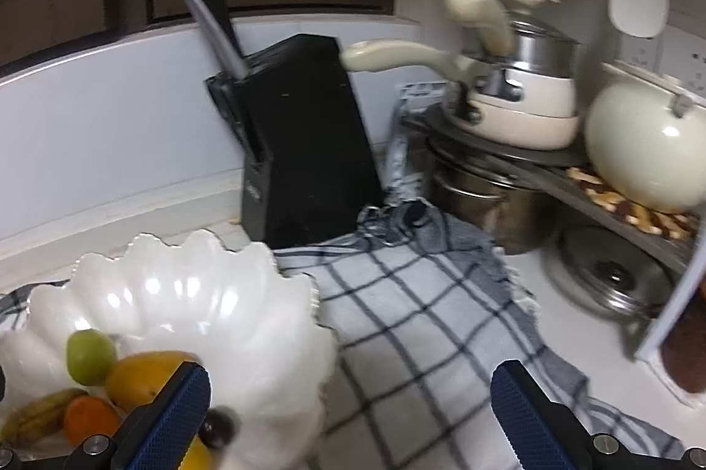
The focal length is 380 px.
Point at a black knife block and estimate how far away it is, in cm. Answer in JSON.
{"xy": [294, 115], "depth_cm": 34.1}
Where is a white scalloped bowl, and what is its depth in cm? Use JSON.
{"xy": [198, 296], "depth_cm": 32.9}
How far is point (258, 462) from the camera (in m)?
0.22
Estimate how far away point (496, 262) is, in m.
0.41
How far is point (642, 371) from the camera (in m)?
0.30
